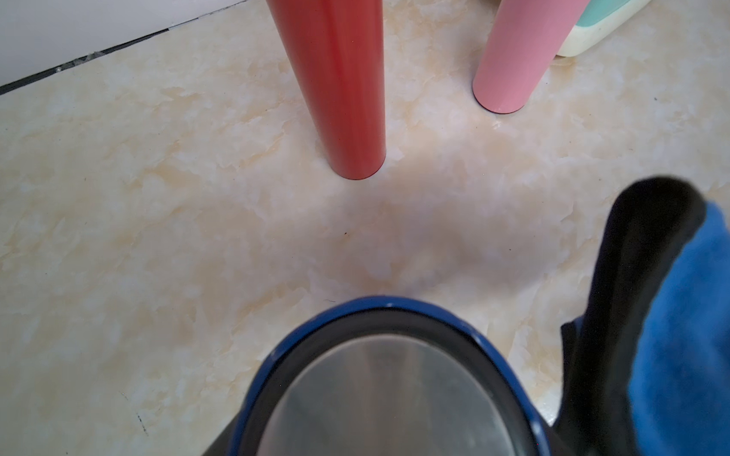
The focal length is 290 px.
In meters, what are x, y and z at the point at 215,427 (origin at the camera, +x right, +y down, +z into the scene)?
(-0.127, 0.160, 0.254)

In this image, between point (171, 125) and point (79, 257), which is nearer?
point (79, 257)

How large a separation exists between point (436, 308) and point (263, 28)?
418 mm

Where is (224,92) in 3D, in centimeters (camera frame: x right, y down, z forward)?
(-16.3, -14.9, 34.8)

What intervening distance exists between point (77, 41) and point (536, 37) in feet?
1.745

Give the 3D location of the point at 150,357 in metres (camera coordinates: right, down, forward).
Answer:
(-0.194, 0.110, 0.275)

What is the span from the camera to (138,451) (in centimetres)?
25.5

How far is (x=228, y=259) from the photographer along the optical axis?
0.294 metres

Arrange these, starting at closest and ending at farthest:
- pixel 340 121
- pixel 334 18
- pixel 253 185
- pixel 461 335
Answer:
pixel 461 335 → pixel 334 18 → pixel 340 121 → pixel 253 185

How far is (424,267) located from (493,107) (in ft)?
0.596

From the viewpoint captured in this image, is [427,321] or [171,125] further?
[171,125]

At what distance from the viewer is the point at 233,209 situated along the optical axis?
1.009 ft

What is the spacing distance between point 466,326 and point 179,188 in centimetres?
34.0

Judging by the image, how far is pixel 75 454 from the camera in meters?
0.258

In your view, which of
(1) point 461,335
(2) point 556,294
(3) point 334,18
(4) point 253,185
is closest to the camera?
(1) point 461,335

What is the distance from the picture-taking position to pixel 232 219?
30.5cm

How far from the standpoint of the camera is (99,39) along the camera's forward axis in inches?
15.36

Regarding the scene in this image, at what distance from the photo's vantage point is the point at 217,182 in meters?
0.318

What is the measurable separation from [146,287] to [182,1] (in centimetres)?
34.5

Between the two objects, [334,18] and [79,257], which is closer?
[334,18]

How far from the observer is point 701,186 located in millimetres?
275

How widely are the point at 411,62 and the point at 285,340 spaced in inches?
13.79

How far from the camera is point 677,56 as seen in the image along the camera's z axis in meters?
0.317
